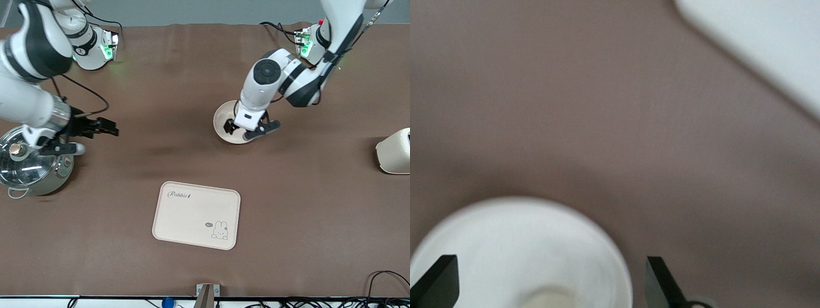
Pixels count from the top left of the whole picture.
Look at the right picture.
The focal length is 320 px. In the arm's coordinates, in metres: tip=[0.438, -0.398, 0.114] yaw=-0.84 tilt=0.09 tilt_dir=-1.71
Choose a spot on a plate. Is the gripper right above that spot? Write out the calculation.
Plate: pixel (494, 240)
Spot straight below the gripper: (551, 207)
Error right in the picture ≈ -0.049 m
Error up in the picture ≈ -0.027 m
Picture right, in the arm's axes = (cos(yaw), sin(yaw)) = (cos(-0.84), sin(-0.84)) = (0.667, -0.745)
Picture up, in the arm's axes = (-sin(yaw), cos(yaw)) = (0.745, 0.667)
Move = error right × picture right + error up × picture up = -0.049 × (0.667, -0.745) + (-0.027) × (0.745, 0.667) = (-0.053, 0.018) m
Target = tip + move = (0.438, -0.398) + (-0.053, 0.018) = (0.385, -0.380) m
Length of the move = √((-0.053)² + 0.018²) = 0.056 m
Lined up (within 0.02 m)? 0.056 ≥ 0.02, so no
